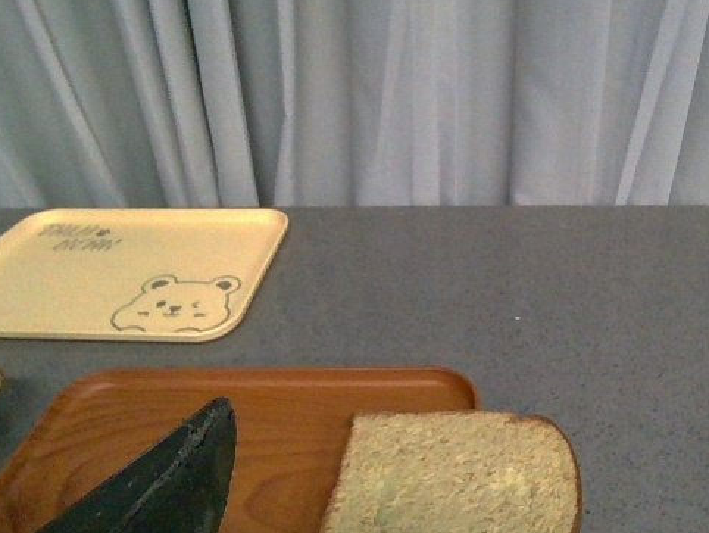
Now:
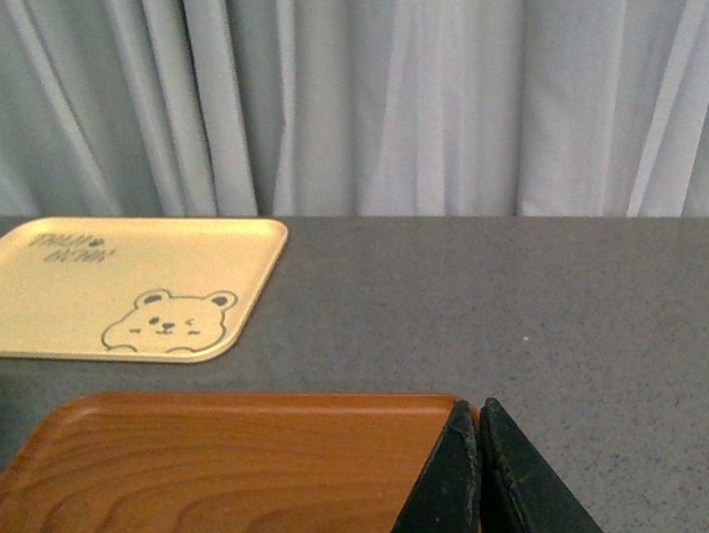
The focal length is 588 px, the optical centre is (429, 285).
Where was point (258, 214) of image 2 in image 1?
[259, 203]
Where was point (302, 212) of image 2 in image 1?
[302, 201]
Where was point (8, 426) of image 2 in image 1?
[24, 400]
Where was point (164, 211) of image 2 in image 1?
[167, 201]
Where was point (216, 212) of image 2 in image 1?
[219, 202]
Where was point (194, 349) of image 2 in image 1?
[201, 329]
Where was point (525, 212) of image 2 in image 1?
[518, 201]
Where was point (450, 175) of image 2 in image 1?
[445, 166]
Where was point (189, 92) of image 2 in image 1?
[192, 86]
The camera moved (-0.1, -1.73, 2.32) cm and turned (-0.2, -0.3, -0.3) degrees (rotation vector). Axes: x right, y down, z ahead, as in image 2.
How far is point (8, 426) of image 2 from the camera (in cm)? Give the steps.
Same point in image 1: (24, 400)
Lens distortion: small
With the camera's turn undone = (24, 400) rotated by (0.2, 0.3, 0.3) degrees = (28, 395)
Shift in y = 395 − 426 = -31 px
Pixels from centre = 395 − 285 = 110 px
Depth = (focal length × move down − pixels from centre × move ahead) / shift = (588 × (-1.73) − 110 × 2.32) / (-31) = (-1017.24 − 255.2) / (-31) = -1272.44 / (-31) = 41.0 cm
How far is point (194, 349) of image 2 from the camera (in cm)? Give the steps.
Same point in image 1: (201, 329)
Lens distortion: small
With the camera's turn undone = (201, 329) rotated by (0.2, 0.3, 0.3) degrees = (204, 326)
Shift in y = 326 − 349 = -23 px
Pixels from centre = 326 − 285 = 41 px
Depth = (focal length × move down − pixels from centre × move ahead) / shift = (588 × (-1.73) − 41 × 2.32) / (-23) = (-1017.24 − 95.12) / (-23) = -1112.36 / (-23) = 48.4 cm
